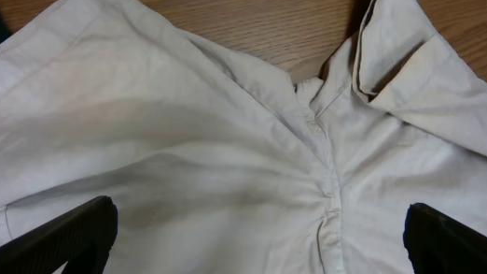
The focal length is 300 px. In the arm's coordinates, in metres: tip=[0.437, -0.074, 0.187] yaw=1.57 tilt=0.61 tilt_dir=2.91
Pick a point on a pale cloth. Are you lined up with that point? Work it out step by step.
Pale cloth: at (263, 175)
Where the gripper would land if it went straight down: (230, 170)
Offset right in the image ~ 0.031 m
Offset up in the image ~ -0.004 m
Image right, in the arm's axes = (cos(yaw), sin(yaw)) = (cos(1.57), sin(1.57)) = (0.001, 1.000)
Image up, in the arm's axes = (-sin(yaw), cos(yaw)) = (-1.000, 0.001)
Move = offset right * image right + offset up * image up = 0.031 * (0.001, 1.000) + (-0.004) * (-1.000, 0.001) = (0.004, 0.031) m
Target = tip + move = (0.437, -0.074) + (0.004, 0.031) = (0.441, -0.043) m
Length of the move = sqrt(0.004**2 + 0.031**2) = 0.031 m
Lined up (within 0.02 m)? 0.031 >= 0.02, so no
